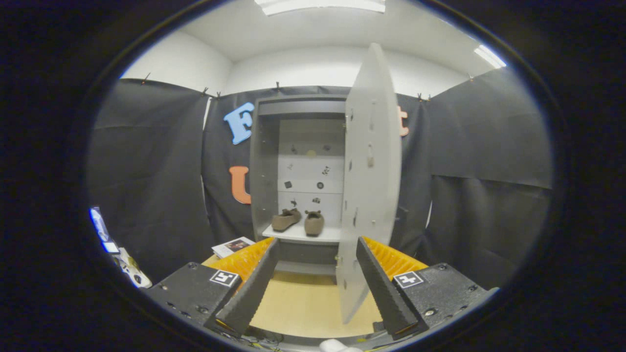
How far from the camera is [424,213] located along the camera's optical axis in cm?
95.6

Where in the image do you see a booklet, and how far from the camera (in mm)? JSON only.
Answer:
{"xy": [234, 246], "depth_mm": 748}

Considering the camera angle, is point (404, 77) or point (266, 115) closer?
point (266, 115)

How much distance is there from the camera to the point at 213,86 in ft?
3.19

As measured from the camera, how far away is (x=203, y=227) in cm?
96.5

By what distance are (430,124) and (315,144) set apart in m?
0.90

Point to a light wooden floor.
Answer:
(298, 303)

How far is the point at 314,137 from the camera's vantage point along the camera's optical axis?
0.83 metres

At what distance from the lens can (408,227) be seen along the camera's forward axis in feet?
3.27

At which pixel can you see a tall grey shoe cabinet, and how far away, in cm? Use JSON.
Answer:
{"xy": [264, 161], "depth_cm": 65.4}

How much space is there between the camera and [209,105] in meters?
1.01

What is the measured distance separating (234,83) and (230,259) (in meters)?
1.70

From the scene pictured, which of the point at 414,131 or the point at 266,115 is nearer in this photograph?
the point at 266,115

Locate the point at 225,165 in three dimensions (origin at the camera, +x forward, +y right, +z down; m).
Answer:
(1.072, -0.714, -0.116)

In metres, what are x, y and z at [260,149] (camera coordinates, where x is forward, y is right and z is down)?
(0.605, -0.233, -0.132)

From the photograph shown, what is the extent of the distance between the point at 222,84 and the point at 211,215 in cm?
142.6

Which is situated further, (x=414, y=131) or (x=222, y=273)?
(x=414, y=131)

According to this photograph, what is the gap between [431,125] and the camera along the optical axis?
2.909ft

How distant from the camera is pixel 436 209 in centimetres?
86.5

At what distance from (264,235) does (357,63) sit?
1602mm
